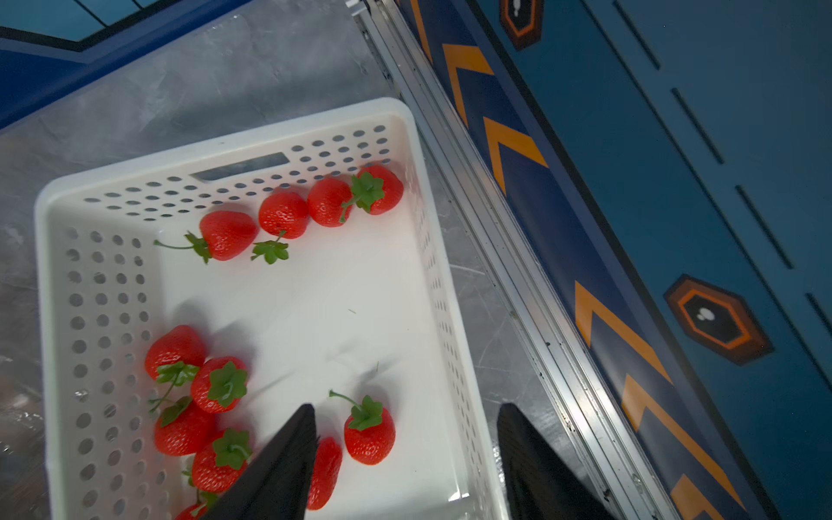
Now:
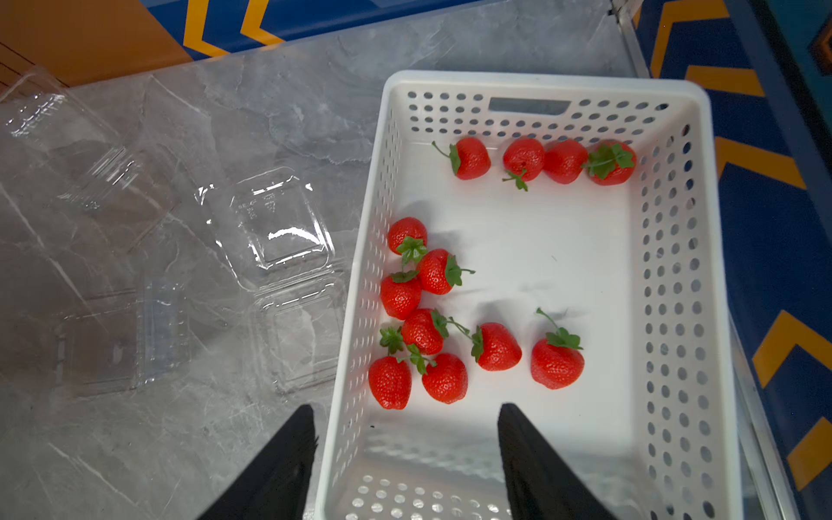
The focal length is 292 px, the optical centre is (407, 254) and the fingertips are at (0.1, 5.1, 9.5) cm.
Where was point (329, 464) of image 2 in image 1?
out of view
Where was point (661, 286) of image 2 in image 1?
[451, 305]
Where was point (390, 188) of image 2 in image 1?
[122, 311]
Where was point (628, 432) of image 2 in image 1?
[463, 466]
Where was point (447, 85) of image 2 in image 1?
[123, 180]
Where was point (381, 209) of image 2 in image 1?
[116, 345]
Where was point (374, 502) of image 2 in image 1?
out of view
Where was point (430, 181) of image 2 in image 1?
[187, 274]
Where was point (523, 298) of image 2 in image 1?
[332, 368]
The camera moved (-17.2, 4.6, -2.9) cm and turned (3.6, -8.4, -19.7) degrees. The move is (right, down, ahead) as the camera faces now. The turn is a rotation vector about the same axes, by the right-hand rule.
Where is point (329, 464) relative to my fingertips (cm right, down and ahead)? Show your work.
Match in image 1: out of view, so can't triangulate
Depth ≈ 20.2 cm
Right of the camera ≈ -5.4 cm
Down from the camera ≈ 13.6 cm
From the fingertips = (right, down, depth) - fingertips = (-5.4, 13.6, 20.2) - (0.1, 5.1, 9.5) = (-5.5, 8.5, 10.7) cm
Would the fingertips close on that exact spot? no
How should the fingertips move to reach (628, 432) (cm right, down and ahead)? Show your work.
Match in image 1: (463, 466)
Lens distortion: small
Corrected for the turn = (463, 466) rotated by (-3.6, 8.4, 19.7) degrees = (427, 515)
Disparity in x = 427 - 628 = -201 px
Pixels from centre = 427 - 407 = 20 px
Depth = (focal length * move right - pixels from centre * move ahead) / disparity = (292 * (-17.2) - 20 * (-2.9)) / (-201) = (-5022.4 - (-58)) / (-201) = -4964.4 / (-201) = 24.7 cm
Right of the camera ≈ 18.8 cm
Down from the camera ≈ 14.1 cm
From the fingertips = (right, down, depth) - fingertips = (18.8, 14.1, 24.7) - (0.1, 5.1, 9.5) = (18.7, 9.0, 15.2) cm
Would the fingertips close on that exact spot? no
